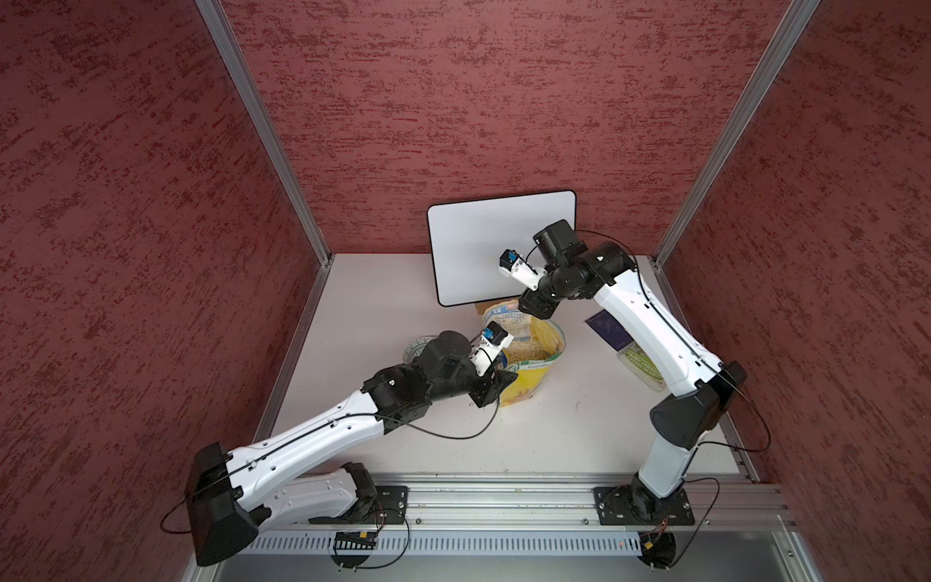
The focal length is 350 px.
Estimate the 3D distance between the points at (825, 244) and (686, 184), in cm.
44.0
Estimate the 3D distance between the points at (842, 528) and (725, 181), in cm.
79.7
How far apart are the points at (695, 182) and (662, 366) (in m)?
0.790
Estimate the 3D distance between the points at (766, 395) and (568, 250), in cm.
64.9
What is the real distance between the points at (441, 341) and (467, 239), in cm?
45.3
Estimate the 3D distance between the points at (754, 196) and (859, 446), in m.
0.559
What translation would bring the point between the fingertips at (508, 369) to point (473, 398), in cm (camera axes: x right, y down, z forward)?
-7.0, 3.7, -7.0
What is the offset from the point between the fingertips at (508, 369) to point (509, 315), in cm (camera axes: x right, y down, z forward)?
1.0, -10.3, 8.5
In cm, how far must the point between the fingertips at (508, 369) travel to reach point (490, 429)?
19.4
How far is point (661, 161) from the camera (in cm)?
99.1
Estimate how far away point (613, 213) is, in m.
1.132
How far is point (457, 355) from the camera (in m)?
0.520
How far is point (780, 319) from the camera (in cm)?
77.6
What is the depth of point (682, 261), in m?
1.154
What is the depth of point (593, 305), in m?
0.547
